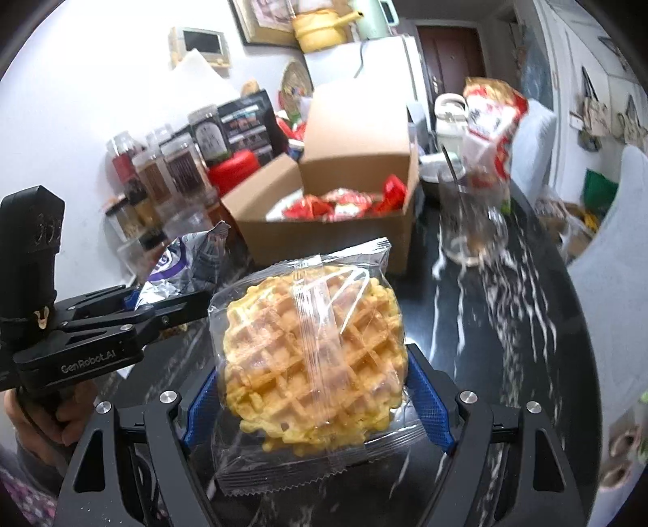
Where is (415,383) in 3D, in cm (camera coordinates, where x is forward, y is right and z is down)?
(8.9, 3.9, 4.3)

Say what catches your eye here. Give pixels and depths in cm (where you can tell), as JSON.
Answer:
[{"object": "black marble-veined table", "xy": [506, 324], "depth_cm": 20.9}, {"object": "clear-wrapped waffle", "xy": [312, 349]}]

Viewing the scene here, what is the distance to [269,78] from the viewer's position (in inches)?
29.93

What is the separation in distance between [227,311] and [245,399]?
0.041 m

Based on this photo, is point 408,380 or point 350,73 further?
point 350,73

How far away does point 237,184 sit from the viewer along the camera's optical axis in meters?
0.420

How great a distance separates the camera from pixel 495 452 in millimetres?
126

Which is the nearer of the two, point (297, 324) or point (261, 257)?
point (297, 324)

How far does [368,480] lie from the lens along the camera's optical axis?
0.145m

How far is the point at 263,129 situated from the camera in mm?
467

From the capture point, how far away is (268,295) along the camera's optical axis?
108mm

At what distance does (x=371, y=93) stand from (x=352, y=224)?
40.0 centimetres

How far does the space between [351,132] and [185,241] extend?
43.4 centimetres

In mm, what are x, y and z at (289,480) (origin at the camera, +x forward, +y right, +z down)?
(156, -25, 169)

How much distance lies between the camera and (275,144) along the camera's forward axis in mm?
495

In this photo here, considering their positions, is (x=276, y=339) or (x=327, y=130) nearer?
(x=276, y=339)

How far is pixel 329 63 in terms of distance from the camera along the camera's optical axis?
0.810 m

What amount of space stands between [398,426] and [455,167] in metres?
0.454
